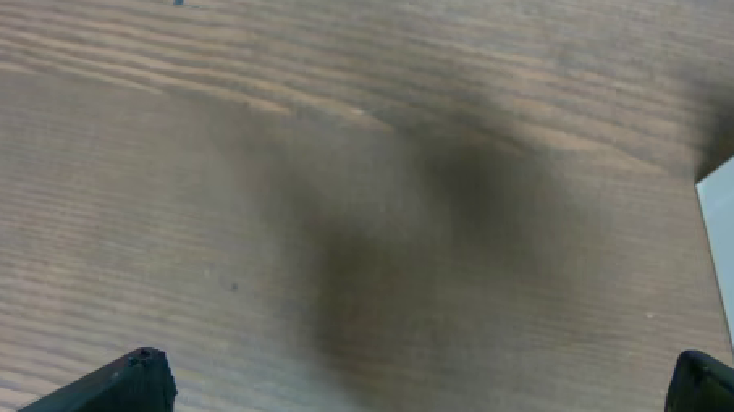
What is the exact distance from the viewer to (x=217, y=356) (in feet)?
0.867

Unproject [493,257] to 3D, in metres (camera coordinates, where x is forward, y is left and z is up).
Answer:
(0.276, -0.068, -0.028)

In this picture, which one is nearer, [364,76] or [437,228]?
[437,228]

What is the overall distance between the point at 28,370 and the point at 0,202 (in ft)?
0.307

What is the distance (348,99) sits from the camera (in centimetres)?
31.5

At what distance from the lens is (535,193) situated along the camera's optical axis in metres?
0.289

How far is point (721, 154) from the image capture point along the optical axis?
0.294 meters

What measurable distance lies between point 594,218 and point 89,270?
26.9cm

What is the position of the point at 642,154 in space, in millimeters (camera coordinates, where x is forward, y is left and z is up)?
(295, -163, 30)

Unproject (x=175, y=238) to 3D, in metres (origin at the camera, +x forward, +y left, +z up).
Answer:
(0.287, 0.100, -0.017)

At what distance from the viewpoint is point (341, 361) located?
26.1 centimetres

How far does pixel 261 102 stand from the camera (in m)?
0.315

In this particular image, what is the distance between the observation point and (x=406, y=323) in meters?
0.266

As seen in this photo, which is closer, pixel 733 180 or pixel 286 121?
pixel 733 180

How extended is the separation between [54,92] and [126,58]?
0.045 meters

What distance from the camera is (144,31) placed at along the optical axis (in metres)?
0.337

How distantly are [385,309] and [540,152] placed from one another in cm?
12.7

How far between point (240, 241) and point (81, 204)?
0.293ft

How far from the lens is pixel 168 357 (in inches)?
10.42

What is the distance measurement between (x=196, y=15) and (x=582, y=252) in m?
0.276

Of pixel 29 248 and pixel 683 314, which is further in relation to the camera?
pixel 29 248
